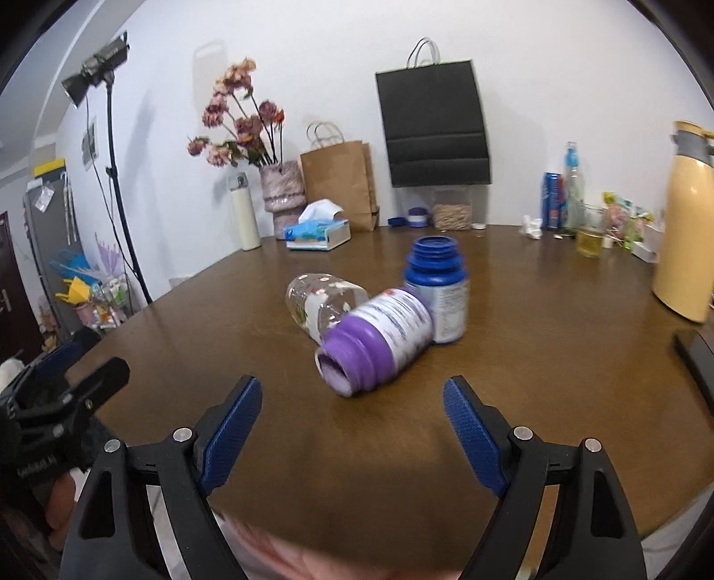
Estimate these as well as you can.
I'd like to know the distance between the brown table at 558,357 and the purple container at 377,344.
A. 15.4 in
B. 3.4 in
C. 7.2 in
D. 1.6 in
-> C
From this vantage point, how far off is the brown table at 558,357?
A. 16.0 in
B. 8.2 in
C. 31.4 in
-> B
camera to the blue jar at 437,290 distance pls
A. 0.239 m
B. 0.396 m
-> A
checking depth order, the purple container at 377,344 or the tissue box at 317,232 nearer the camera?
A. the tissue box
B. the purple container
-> B
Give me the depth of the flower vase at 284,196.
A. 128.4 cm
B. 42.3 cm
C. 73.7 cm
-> C
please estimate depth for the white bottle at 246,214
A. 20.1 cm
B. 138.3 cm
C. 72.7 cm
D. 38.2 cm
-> C
